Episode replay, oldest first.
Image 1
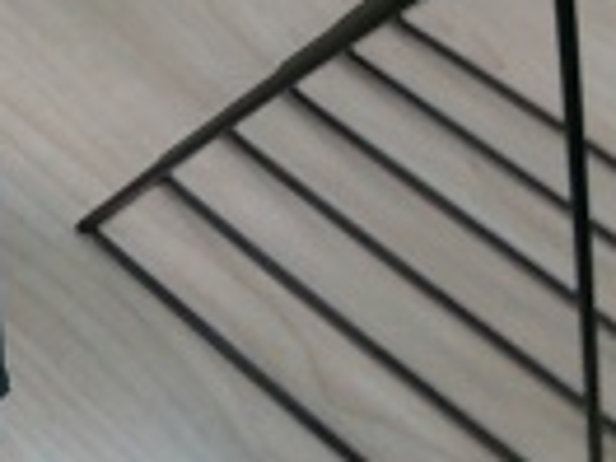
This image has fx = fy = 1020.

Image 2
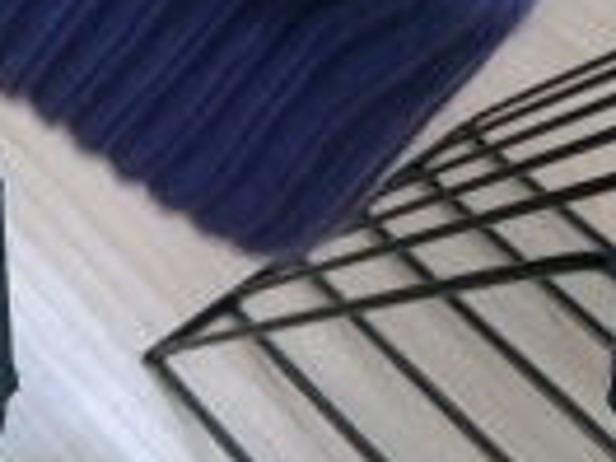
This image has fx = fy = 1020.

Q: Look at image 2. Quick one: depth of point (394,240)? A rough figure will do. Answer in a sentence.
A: Point (394,240) lies at roughly 33cm from the camera.
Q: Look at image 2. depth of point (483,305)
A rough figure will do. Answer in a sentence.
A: The distance between the camera and point (483,305) comes out to 36cm.
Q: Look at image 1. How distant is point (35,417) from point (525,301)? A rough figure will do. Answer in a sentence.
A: distance from point (525,301) to point (35,417) is roughly 16cm
